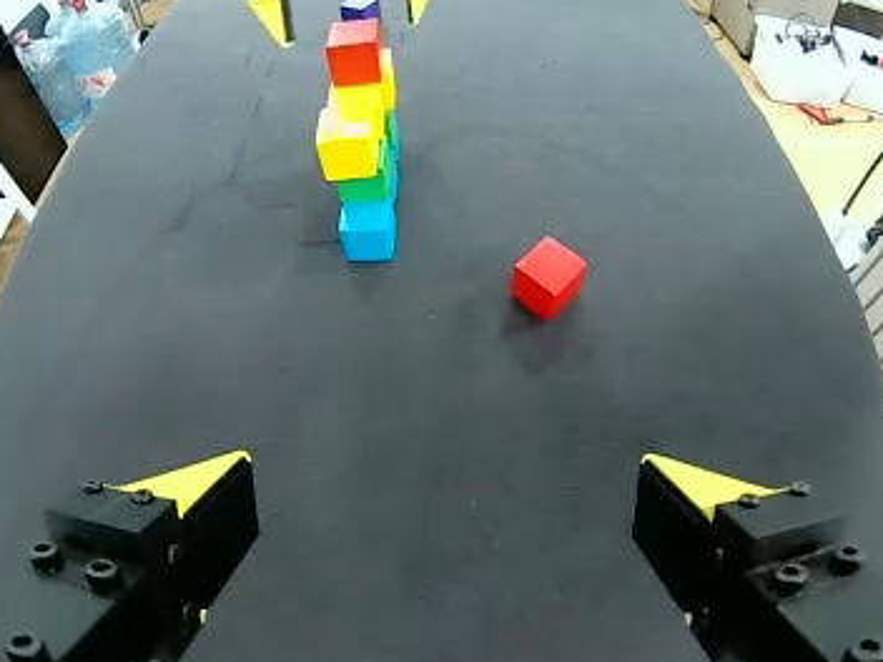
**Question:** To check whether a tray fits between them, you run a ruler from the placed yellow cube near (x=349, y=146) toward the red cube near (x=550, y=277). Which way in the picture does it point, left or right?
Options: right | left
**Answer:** right

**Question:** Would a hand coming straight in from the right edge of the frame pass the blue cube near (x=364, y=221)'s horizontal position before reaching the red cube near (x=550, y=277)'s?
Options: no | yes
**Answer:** no

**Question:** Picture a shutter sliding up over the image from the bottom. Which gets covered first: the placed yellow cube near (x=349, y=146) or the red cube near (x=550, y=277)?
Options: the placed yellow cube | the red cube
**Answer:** the red cube

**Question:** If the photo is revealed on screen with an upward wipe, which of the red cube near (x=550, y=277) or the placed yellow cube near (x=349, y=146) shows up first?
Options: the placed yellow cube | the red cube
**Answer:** the red cube

